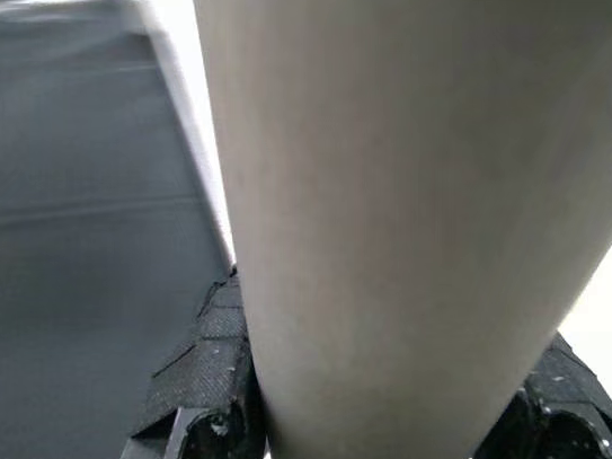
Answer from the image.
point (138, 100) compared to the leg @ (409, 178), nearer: the leg @ (409, 178)
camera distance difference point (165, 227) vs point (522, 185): 0.21m
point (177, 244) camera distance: 0.25m
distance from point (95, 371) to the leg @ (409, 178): 0.20m
